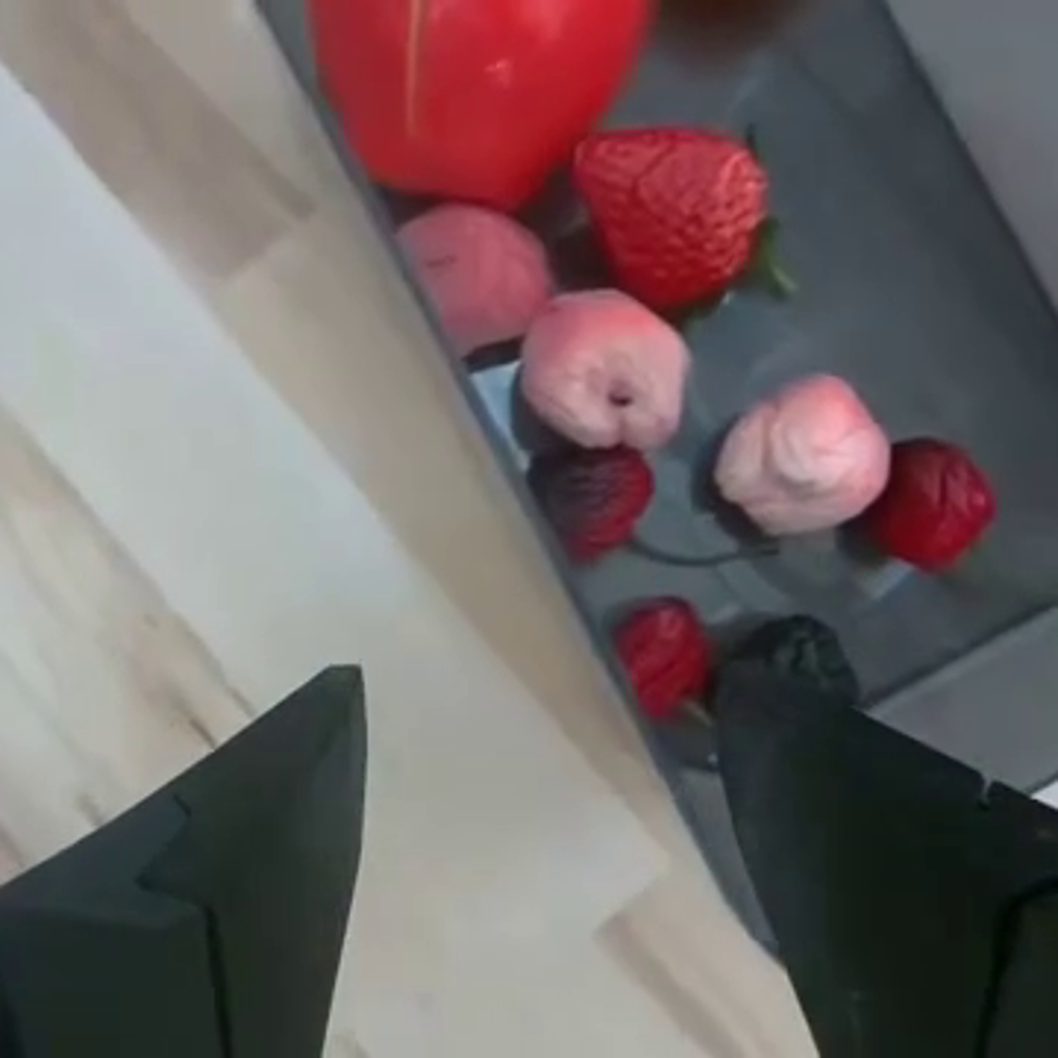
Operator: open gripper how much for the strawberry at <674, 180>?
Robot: 3.1 cm.
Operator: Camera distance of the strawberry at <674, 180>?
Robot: 16.6 cm.
